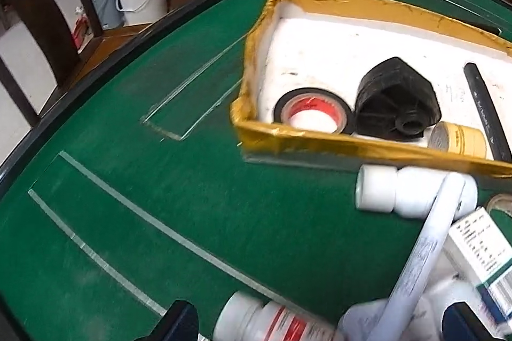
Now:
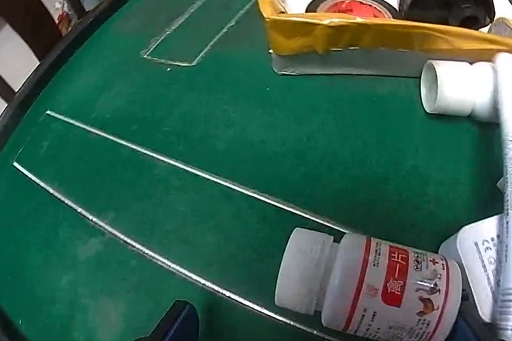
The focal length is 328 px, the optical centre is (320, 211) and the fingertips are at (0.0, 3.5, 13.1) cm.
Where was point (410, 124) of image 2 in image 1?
[342, 215]
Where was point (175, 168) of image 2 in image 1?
[157, 230]
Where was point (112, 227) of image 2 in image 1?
[105, 266]
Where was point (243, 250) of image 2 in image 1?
[199, 300]
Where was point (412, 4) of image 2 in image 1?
[362, 108]
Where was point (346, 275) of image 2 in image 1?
[259, 332]
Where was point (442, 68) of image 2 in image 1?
[370, 175]
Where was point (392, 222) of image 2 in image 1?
[311, 293]
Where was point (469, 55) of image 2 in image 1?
[397, 161]
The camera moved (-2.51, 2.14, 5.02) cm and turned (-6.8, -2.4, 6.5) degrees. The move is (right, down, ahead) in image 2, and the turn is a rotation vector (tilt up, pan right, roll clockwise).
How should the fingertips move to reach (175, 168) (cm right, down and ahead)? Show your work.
In image 1: (157, 230)
Lens distortion: too large to triangulate
Depth by eye ≈ 15.1 cm
Right of the camera ≈ -7.2 cm
Down from the camera ≈ -2.1 cm
Offset = (right, down, depth) − fingertips = (-7.2, -2.1, 15.1) − (0.0, 3.5, 13.1) = (-7.2, -5.6, 2.0) cm
Between the fingers? no
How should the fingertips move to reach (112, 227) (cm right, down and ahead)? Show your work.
In image 1: (105, 266)
Lens distortion: too large to triangulate
Depth by eye ≈ 13.8 cm
Right of the camera ≈ -10.3 cm
Down from the camera ≈ 0.8 cm
Offset = (right, down, depth) − fingertips = (-10.3, 0.8, 13.8) − (0.0, 3.5, 13.1) = (-10.3, -2.7, 0.7) cm
Between the fingers? no
